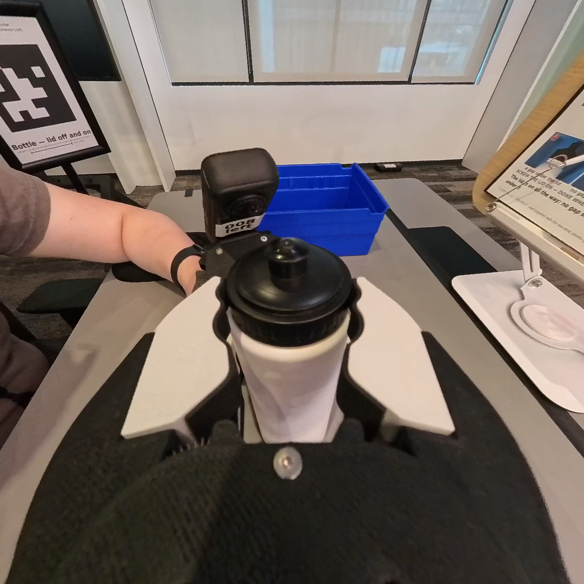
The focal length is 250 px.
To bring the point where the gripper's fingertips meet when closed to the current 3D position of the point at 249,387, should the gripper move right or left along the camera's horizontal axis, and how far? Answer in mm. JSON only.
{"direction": "left", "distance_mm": 27}

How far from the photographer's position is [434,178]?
8.739 feet

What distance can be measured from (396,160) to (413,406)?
3425 millimetres

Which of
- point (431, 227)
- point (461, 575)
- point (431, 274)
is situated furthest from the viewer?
point (431, 227)

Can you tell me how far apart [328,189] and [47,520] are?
1.967 ft

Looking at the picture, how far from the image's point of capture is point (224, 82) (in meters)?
2.240

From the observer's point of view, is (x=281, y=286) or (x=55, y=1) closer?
(x=281, y=286)

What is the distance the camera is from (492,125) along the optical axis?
2550 millimetres

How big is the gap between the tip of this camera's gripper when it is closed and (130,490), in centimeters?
11.2

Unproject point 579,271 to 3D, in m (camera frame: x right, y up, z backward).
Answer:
(0.267, 0.019, -0.227)

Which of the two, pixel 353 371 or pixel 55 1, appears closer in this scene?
pixel 353 371

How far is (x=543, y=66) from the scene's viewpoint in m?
2.075

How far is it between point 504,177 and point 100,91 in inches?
113.12

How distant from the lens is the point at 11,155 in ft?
2.019

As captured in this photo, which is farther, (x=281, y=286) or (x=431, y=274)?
(x=431, y=274)

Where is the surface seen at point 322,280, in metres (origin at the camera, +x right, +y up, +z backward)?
(0.015, 0.006, -0.121)

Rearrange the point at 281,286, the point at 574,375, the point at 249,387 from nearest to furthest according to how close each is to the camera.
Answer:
1. the point at 281,286
2. the point at 249,387
3. the point at 574,375

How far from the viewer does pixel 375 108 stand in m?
2.489

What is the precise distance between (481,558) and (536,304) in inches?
18.50

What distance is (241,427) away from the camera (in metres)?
0.259

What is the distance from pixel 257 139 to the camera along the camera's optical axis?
2.543 metres

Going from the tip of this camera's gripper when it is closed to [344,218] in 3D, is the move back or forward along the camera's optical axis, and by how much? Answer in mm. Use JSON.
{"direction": "forward", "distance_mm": 254}

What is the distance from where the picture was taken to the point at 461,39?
2.258 metres

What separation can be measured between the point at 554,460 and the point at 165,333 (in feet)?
1.219

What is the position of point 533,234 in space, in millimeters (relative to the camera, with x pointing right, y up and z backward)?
(261, 62, -264)

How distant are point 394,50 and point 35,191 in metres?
3.118

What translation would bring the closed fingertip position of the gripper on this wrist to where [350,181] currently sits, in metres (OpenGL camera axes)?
(0.133, 0.243, -0.409)
